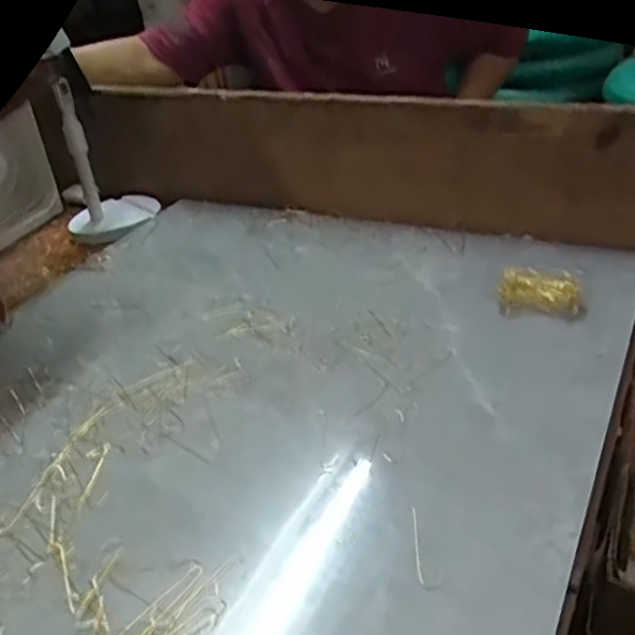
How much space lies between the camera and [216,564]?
42.6 centimetres

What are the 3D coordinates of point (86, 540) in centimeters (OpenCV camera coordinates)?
(-15.5, 15.0, 45.7)

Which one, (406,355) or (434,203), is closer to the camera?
(406,355)

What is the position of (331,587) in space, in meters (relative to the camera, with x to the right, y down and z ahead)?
(0.008, 0.161, 0.405)

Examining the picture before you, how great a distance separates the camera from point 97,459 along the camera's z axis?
0.525 metres

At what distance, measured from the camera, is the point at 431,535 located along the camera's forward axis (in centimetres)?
42.5

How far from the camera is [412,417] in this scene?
520 millimetres

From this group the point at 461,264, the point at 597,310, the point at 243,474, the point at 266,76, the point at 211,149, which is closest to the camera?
the point at 243,474

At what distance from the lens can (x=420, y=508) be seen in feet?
1.453

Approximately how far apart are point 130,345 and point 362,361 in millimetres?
233

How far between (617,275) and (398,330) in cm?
21.9

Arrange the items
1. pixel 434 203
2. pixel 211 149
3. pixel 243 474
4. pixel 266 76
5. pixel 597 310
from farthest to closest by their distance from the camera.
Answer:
pixel 266 76, pixel 211 149, pixel 434 203, pixel 597 310, pixel 243 474

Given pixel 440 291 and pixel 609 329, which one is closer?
pixel 609 329

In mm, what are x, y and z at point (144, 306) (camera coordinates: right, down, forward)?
(-184, -11, 725)

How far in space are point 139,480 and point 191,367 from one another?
5.28 inches

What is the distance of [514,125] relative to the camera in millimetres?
680

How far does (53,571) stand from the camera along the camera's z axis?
437 millimetres

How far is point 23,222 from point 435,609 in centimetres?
85.4

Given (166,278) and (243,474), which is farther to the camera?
(166,278)

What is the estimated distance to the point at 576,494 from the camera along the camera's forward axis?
438 mm

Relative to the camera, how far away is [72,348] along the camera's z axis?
2.210ft

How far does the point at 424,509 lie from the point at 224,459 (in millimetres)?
155

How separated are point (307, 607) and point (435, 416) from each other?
0.185 meters
